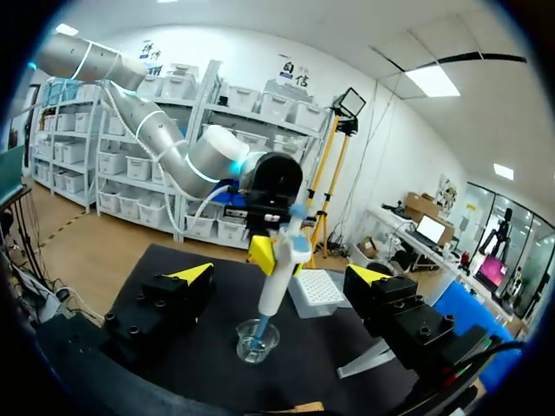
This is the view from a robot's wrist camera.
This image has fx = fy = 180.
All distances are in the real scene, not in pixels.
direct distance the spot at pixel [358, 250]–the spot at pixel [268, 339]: 2265mm.
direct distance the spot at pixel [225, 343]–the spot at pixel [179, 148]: 417mm.
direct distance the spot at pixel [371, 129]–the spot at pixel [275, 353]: 2703mm.
